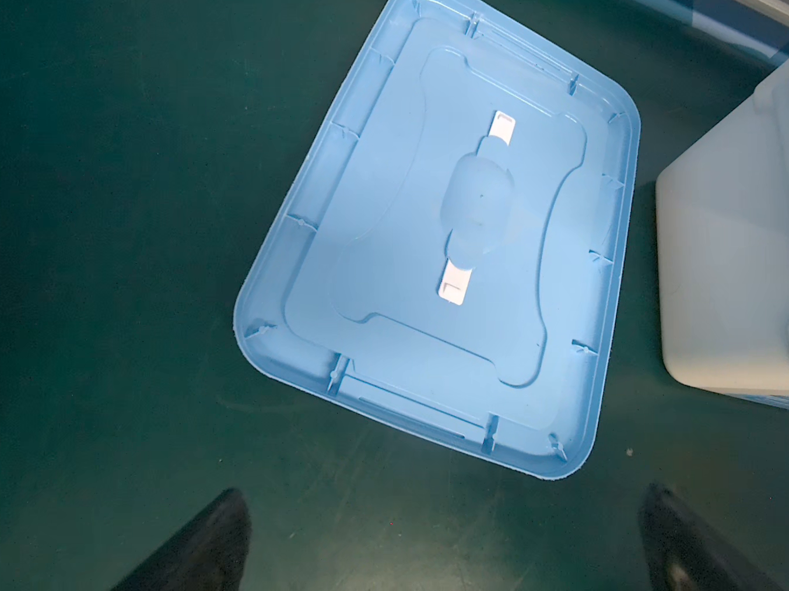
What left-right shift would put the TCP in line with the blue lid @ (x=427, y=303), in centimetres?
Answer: 0.6 cm to the left or so.
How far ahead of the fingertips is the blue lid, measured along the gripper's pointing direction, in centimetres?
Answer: The blue lid: 16.7 cm.
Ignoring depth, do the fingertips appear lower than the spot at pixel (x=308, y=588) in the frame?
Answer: No.
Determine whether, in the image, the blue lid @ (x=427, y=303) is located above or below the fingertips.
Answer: The blue lid @ (x=427, y=303) appears above the fingertips in the image.
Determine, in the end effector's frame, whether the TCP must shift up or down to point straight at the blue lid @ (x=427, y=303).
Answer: Shift down.
